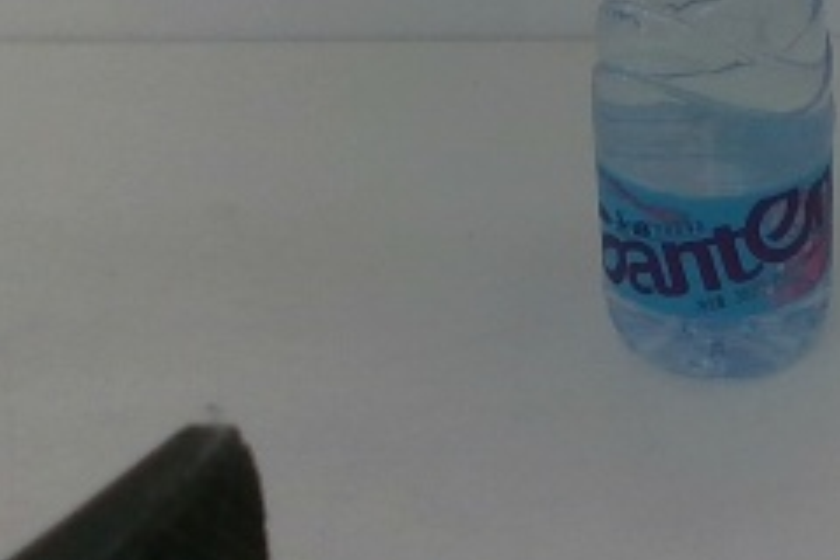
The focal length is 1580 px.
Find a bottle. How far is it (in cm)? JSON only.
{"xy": [715, 106], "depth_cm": 40.5}
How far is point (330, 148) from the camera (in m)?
0.57
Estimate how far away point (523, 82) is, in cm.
62.4
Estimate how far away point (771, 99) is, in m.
0.41
